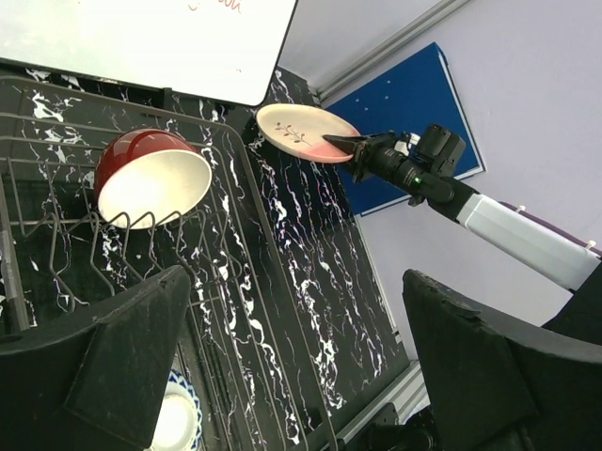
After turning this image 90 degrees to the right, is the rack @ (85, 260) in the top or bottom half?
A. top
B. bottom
A
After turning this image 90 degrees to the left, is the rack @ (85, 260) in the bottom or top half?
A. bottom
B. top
A
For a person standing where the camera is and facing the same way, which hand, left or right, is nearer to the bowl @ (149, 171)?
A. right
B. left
B
